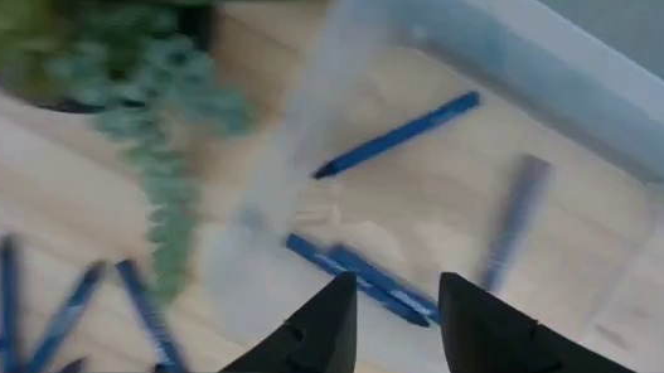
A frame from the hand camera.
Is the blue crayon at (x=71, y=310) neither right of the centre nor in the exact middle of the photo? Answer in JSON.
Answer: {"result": "yes"}
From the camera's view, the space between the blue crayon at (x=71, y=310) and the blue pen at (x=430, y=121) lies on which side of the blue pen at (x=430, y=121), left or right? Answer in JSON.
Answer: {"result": "left"}
